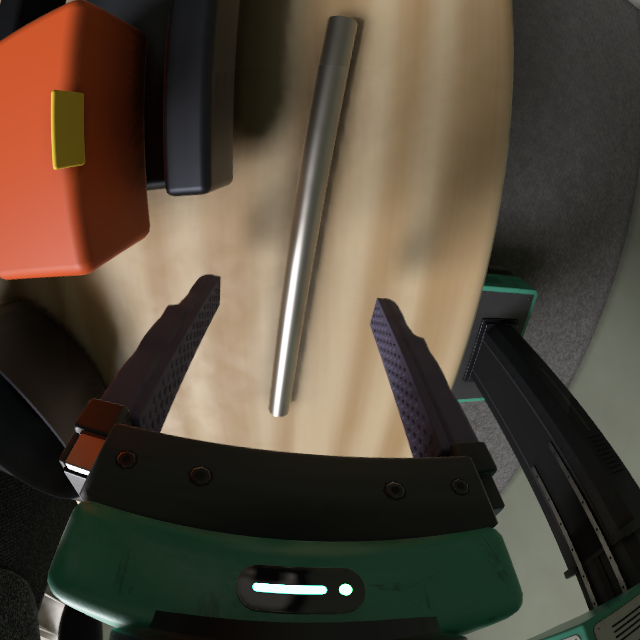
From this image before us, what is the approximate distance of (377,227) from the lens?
0.184 m

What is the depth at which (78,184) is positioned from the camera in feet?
0.250

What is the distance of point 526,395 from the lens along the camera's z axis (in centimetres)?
59.0

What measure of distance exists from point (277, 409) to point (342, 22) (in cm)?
24.8

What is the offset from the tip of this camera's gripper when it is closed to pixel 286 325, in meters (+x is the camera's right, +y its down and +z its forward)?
(-0.009, 0.013, 0.029)

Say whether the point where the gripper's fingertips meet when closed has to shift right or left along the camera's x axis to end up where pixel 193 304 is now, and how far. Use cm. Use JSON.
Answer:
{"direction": "left", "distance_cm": 4.0}

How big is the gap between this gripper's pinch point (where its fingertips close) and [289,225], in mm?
48

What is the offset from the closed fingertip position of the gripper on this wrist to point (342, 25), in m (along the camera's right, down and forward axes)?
(0.023, -0.137, -0.053)

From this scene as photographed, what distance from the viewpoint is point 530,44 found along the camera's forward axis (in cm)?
59.8

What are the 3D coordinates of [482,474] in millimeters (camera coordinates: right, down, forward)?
(44, 42, 74)

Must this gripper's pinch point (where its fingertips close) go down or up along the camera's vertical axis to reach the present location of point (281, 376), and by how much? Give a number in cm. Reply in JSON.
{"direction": "down", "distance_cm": 4.8}

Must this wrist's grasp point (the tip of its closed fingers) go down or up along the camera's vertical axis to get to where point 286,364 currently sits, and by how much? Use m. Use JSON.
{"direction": "down", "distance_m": 0.039}

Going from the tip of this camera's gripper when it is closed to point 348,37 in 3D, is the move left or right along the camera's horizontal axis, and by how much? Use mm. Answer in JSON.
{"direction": "right", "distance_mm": 26}

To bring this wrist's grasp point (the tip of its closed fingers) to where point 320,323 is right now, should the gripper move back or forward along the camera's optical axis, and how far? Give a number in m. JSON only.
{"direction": "forward", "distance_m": 0.047}

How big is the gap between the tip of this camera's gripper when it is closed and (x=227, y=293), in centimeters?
5.9

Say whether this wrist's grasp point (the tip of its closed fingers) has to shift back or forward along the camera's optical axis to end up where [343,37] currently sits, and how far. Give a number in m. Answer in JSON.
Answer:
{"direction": "back", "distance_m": 0.049}

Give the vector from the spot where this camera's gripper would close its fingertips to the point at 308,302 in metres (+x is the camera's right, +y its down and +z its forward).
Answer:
(0.004, -0.001, 0.039)

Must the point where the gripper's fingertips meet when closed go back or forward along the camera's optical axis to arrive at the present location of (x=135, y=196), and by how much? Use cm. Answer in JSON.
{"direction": "back", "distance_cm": 5.5}
